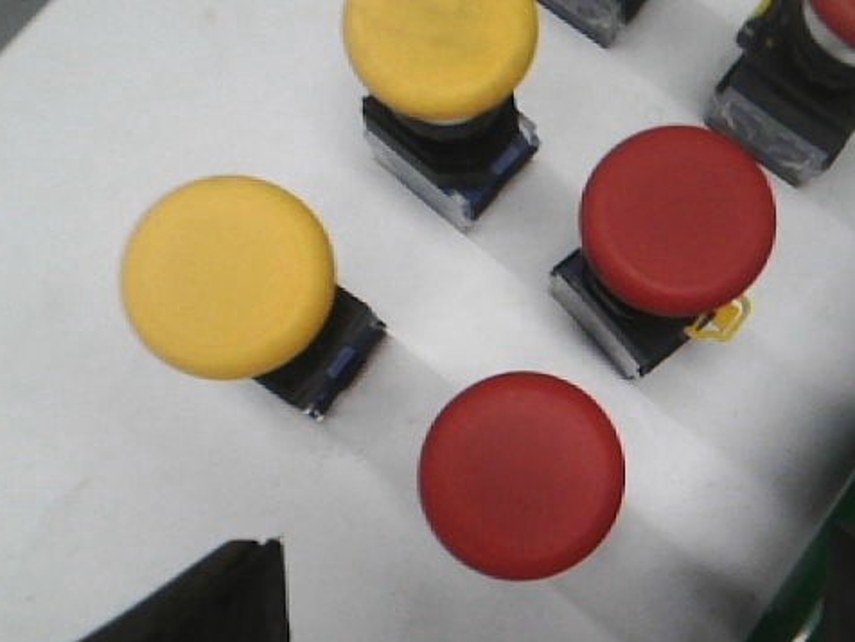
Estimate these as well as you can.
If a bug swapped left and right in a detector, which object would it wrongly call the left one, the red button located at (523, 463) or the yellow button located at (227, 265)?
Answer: The red button.
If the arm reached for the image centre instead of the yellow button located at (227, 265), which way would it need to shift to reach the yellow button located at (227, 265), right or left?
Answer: Left.
